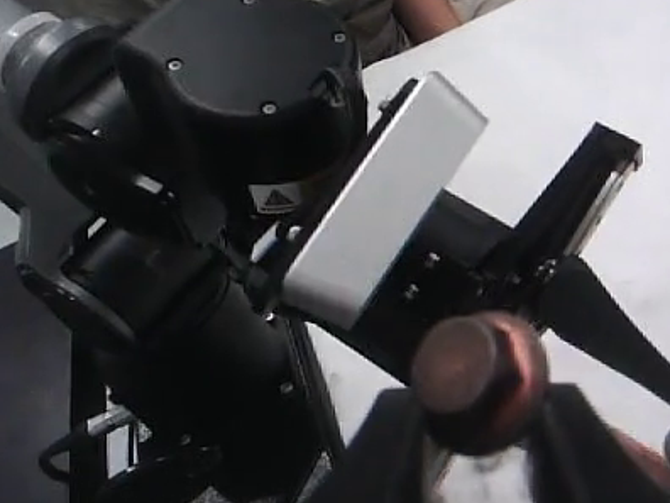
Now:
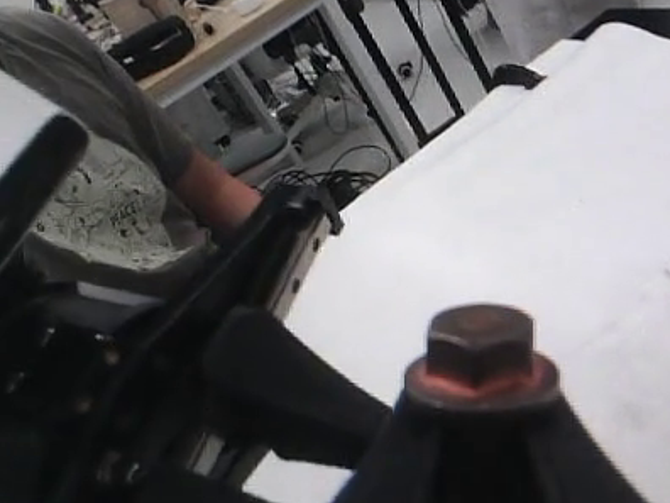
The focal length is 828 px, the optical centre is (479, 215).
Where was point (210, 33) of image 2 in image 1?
out of view
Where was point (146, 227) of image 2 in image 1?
out of view
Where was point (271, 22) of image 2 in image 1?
out of view
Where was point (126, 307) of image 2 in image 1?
moved
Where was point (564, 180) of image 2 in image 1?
out of view
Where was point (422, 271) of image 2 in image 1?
[567, 106]
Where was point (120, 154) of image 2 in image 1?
out of view
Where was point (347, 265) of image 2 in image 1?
[499, 73]
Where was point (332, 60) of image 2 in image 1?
out of view
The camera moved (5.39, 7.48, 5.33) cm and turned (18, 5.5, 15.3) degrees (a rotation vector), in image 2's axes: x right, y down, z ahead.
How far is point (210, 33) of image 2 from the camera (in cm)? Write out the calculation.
In image 1: out of view, so can't triangulate
Depth ~ 174.3 cm
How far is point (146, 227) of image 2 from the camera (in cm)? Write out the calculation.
In image 1: out of view, so can't triangulate
Depth ~ 101.4 cm
